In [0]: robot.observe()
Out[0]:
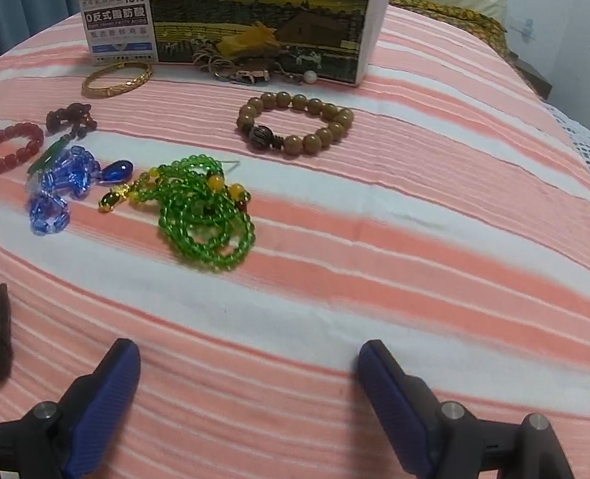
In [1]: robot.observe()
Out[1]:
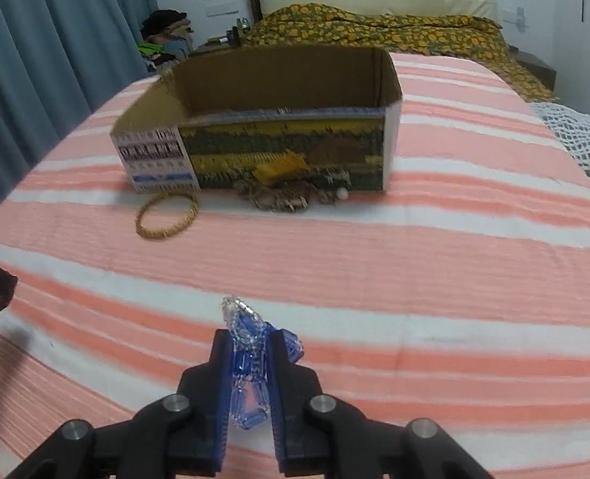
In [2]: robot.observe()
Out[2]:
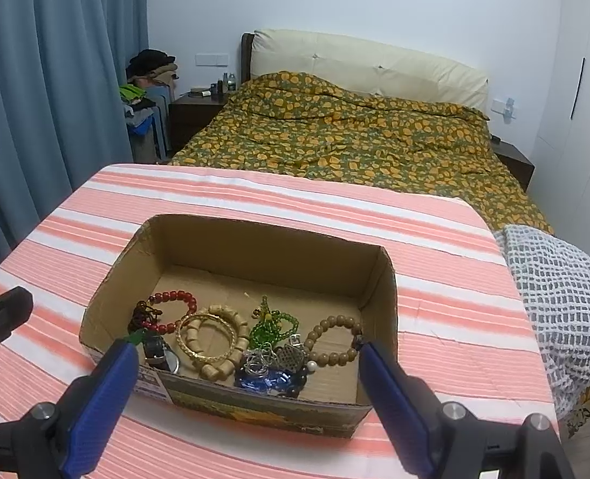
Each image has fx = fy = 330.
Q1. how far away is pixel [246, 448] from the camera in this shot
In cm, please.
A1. about 27.2 cm

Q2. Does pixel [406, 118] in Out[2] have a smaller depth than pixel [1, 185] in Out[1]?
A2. no

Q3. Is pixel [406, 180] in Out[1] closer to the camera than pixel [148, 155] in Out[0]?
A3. no

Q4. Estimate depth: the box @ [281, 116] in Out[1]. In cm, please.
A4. about 26.1 cm

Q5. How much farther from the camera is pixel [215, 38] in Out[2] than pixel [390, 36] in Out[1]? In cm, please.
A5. 39.7 cm

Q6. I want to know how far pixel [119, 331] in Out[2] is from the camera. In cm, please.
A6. about 33.4 cm

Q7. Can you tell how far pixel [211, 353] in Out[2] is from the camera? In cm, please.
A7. about 34.8 cm

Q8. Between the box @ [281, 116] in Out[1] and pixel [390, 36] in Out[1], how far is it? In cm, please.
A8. about 193.3 cm

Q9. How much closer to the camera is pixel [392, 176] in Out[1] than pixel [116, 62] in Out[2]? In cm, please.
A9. 148.9 cm

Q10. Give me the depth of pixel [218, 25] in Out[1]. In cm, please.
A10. about 219.1 cm

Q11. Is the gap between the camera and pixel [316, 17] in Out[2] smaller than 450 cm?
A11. yes

